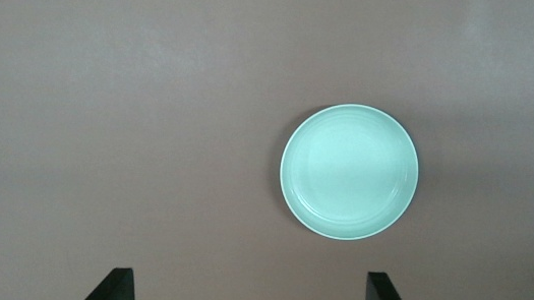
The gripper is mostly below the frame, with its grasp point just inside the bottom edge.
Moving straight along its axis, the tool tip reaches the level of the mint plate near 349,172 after 425 mm.
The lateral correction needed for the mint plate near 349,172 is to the right.
